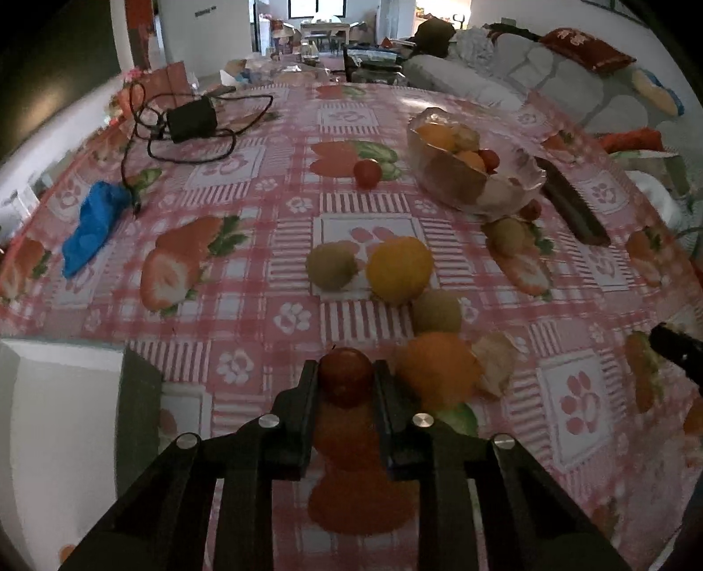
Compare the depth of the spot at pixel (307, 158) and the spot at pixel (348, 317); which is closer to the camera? The spot at pixel (348, 317).
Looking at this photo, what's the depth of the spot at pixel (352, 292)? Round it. About 0.15m.
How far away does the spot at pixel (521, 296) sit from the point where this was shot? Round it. About 0.16m.
